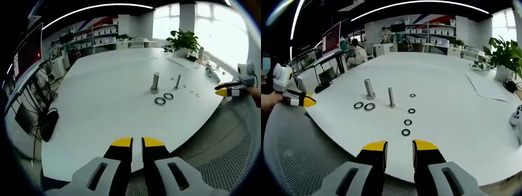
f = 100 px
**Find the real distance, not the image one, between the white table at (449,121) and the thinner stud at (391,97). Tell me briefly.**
About 0.166 m, straight-line.

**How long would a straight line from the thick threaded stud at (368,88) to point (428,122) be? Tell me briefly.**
I get 0.206 m.

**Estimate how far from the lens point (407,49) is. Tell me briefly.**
Approximately 4.285 m.

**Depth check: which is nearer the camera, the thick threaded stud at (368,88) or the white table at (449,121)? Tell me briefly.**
I'd say the white table.

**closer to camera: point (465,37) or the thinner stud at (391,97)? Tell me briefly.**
The nearer one is the thinner stud at (391,97).

